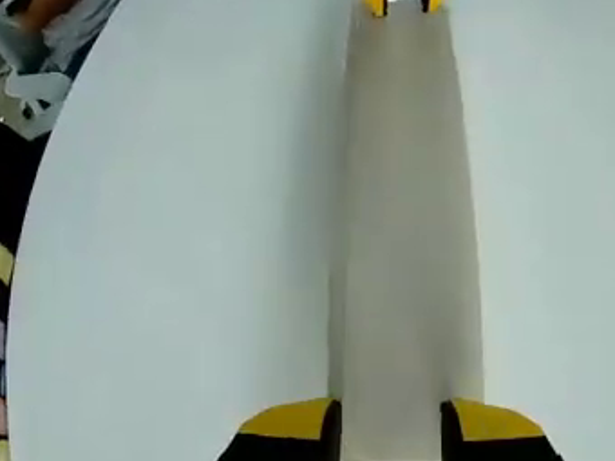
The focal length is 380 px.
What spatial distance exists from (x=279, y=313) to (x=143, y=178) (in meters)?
0.12

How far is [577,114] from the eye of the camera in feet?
0.57

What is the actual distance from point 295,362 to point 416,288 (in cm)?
6.4

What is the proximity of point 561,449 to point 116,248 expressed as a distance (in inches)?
9.60

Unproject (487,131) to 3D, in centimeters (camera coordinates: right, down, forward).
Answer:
(9.3, -5.3, 17.9)

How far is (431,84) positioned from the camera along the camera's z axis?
0.516ft

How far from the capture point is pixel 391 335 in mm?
123

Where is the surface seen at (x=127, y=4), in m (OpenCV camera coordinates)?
(-0.192, -0.216, 0.299)

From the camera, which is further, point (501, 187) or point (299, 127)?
point (299, 127)

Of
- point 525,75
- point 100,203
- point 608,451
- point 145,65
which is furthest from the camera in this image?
point 145,65

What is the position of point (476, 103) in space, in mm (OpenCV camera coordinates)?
(90, -71, 186)

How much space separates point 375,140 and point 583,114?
0.14 m

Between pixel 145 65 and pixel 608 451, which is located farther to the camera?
pixel 145 65

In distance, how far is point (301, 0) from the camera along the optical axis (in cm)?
24.4

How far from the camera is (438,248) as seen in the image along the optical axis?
133 millimetres

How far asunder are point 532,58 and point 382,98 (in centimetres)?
12.1

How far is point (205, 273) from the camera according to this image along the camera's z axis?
0.590 ft

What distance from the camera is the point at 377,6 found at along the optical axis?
17.5 centimetres

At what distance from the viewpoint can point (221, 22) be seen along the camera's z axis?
250 millimetres

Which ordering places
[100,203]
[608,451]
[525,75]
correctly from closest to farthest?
[608,451], [525,75], [100,203]

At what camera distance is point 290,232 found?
0.18 meters

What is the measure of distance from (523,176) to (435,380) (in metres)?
0.12

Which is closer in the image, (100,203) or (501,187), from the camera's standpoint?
(501,187)
